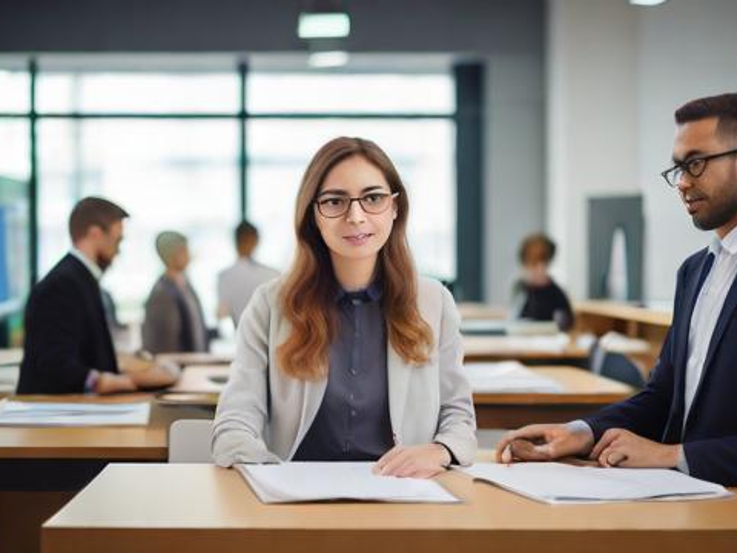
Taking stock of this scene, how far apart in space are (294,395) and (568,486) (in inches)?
31.6

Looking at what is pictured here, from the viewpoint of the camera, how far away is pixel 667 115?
32.1ft

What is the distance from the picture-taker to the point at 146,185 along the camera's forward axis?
11.4m

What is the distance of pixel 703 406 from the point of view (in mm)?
2545

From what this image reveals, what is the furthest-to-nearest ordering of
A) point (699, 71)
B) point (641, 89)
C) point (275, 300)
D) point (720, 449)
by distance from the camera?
point (641, 89)
point (699, 71)
point (275, 300)
point (720, 449)

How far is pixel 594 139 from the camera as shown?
1090 cm

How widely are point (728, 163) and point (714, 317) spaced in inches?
12.8

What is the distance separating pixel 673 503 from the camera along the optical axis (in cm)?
215

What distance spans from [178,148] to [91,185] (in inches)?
35.4

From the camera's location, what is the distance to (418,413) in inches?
113

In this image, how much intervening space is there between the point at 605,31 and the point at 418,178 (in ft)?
7.21

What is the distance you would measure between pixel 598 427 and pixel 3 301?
208 inches

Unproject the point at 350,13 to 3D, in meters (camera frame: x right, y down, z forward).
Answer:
(-0.16, -2.41, 11.15)

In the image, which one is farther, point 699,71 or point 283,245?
point 283,245

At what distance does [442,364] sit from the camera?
117 inches

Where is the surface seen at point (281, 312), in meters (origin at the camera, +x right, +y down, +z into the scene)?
(-0.20, 0.08, 2.85)

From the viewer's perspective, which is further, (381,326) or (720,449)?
(381,326)

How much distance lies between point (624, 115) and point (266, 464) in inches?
349

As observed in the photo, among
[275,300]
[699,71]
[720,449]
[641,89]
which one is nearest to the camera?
[720,449]

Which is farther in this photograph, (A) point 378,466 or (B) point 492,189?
(B) point 492,189

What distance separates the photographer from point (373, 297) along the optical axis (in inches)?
115

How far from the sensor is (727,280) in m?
2.60

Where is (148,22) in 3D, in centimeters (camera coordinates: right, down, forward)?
(-202, -233, 1117)
